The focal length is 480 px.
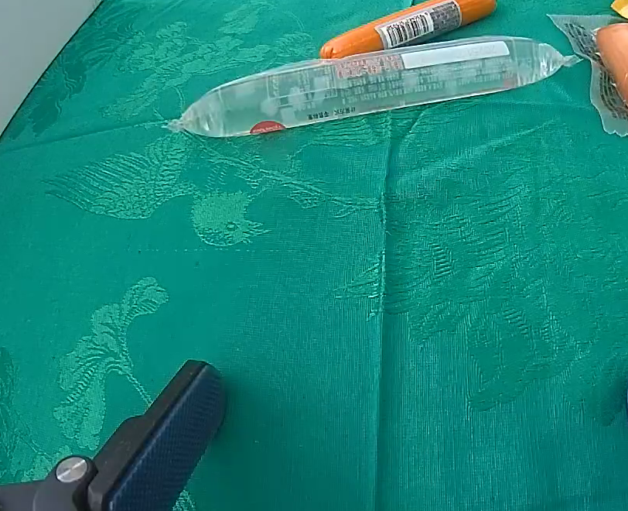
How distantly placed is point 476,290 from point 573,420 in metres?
0.043

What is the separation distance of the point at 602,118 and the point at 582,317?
3.11 inches

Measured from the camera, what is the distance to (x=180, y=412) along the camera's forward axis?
0.318ft

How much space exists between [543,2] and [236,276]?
19.8cm

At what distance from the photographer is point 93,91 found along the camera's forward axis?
0.716 feet

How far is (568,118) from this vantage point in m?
0.149

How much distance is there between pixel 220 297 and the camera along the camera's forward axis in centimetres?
13.7

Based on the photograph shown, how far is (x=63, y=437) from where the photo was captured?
0.400 feet

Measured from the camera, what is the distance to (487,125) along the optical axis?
0.154 metres

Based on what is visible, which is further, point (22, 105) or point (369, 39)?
point (22, 105)

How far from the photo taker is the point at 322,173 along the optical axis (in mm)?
155

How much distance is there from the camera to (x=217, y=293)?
138 millimetres

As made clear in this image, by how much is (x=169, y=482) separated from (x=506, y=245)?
0.107 m

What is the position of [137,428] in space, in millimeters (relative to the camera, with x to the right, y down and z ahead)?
(-37, 34, 88)

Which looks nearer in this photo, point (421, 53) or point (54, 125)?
point (421, 53)

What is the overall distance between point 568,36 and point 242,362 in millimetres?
187

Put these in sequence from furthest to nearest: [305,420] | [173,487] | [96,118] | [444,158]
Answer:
[96,118] → [444,158] → [305,420] → [173,487]

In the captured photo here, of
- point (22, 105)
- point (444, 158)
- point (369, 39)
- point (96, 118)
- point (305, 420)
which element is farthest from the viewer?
point (22, 105)

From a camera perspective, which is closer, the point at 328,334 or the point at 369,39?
the point at 328,334

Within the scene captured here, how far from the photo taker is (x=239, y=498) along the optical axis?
10.5 centimetres

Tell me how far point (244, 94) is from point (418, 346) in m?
0.105

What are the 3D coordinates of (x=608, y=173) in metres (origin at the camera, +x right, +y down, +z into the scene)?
(0.096, -0.027, 0.133)

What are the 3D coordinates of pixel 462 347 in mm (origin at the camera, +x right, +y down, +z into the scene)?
(37, 23, 114)
